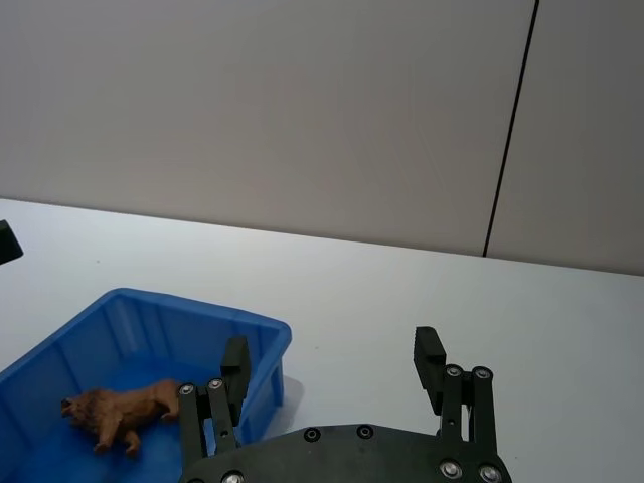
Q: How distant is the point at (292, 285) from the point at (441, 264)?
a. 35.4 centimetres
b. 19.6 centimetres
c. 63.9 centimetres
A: b
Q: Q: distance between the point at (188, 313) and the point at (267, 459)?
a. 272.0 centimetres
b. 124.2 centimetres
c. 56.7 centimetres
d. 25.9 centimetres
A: d
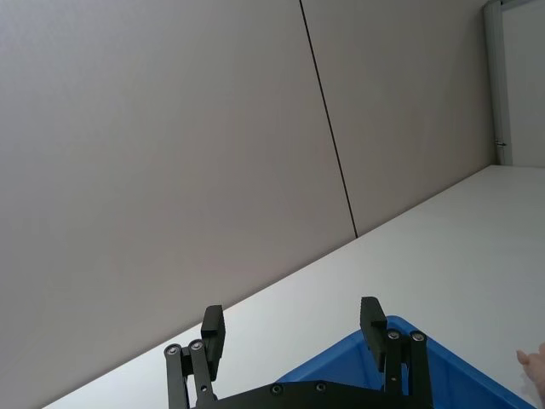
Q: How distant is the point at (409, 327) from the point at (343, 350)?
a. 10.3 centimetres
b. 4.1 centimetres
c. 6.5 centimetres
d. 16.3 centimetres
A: c
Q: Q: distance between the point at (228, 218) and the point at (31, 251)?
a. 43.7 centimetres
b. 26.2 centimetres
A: b
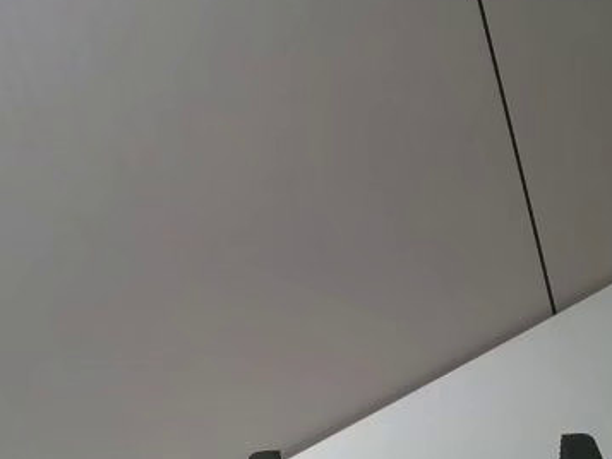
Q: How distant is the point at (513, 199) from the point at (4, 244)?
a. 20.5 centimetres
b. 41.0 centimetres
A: b
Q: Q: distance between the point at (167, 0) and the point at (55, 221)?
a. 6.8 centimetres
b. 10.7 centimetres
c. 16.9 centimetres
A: c
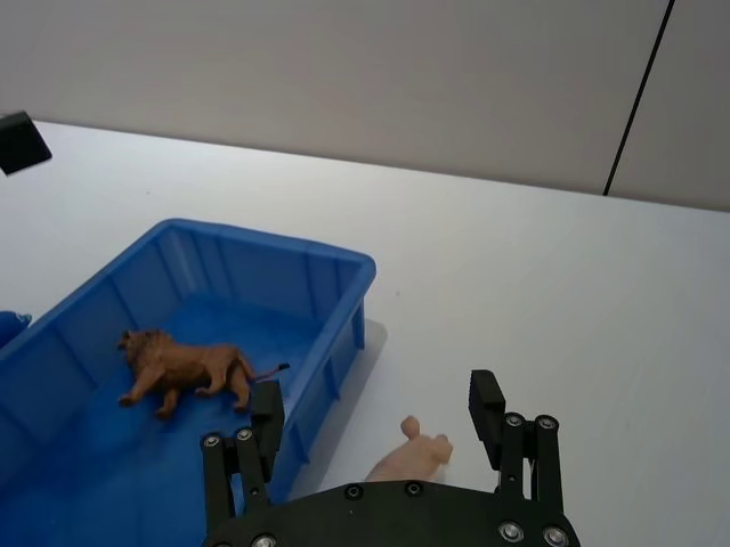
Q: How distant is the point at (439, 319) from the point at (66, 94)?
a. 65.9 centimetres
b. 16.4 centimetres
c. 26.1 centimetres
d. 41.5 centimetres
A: a
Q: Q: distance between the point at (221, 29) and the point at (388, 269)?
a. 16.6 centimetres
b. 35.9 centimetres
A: b
